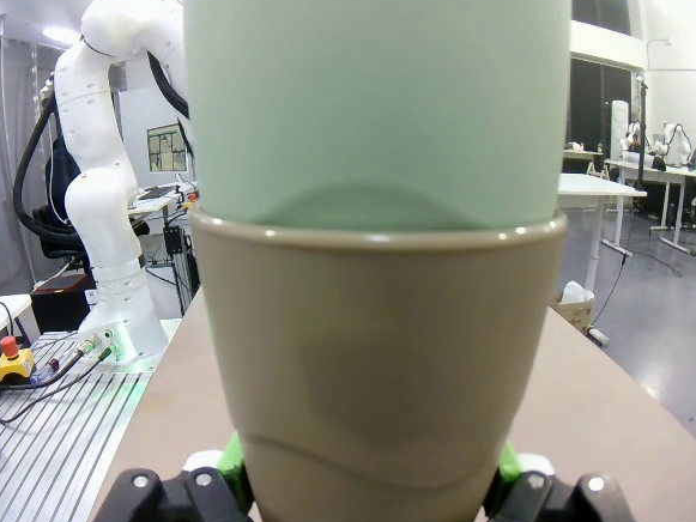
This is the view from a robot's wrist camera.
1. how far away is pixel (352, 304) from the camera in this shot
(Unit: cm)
I'd estimate 6.3 centimetres.
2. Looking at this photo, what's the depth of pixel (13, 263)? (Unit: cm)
The depth is 307.7 centimetres.
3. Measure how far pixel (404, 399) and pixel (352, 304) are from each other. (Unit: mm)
Best guess: 20 millimetres.
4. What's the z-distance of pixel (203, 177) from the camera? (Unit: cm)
About 7.2 centimetres from the camera.
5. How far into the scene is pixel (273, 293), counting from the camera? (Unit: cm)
The depth is 6.6 centimetres.
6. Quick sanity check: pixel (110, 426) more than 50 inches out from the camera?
No
